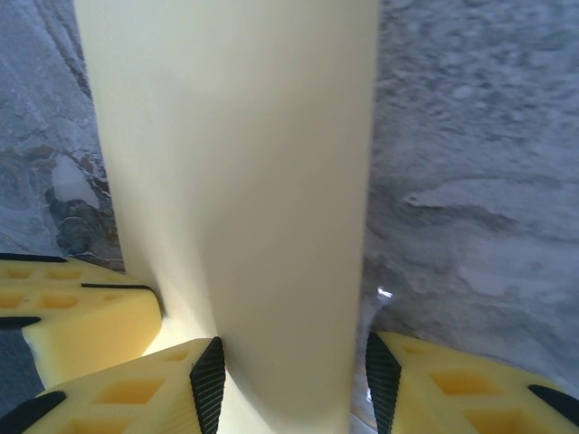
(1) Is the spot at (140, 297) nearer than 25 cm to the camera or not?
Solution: yep
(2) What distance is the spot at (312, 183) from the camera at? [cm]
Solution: About 8 cm from the camera.
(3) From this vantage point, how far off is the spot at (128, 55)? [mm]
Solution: Roughly 92 mm from the viewpoint.
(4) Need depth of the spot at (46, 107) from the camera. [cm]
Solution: It's about 11 cm away.
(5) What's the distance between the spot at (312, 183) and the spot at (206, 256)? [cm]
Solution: About 4 cm apart.
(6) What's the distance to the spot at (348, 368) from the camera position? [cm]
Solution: Maybe 10 cm.
